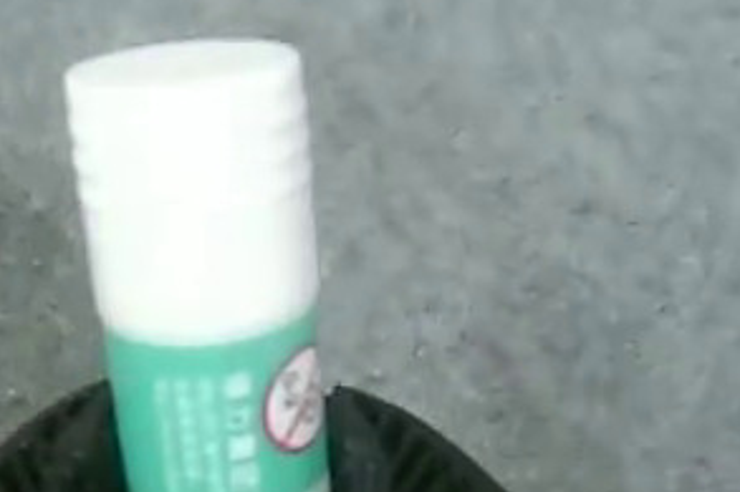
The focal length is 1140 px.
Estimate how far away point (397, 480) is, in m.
0.115
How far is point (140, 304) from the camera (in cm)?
11.4
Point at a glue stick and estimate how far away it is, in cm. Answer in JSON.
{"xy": [198, 238], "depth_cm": 11.0}
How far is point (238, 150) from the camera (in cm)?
10.9
